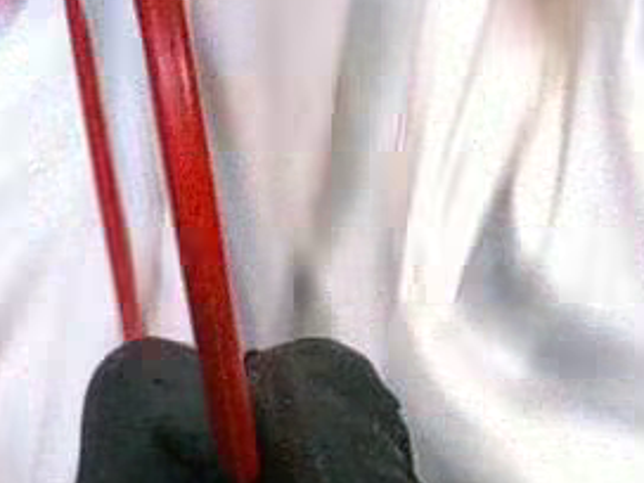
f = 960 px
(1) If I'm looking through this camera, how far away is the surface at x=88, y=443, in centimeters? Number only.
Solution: 7.4
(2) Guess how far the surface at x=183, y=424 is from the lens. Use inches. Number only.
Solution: 3.0
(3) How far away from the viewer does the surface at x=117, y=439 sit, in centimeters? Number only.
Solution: 7.2
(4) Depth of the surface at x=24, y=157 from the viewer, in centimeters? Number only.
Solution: 24.6
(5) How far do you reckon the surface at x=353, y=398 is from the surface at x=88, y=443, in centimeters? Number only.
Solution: 2.2
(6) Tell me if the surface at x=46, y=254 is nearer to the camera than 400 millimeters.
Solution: Yes.
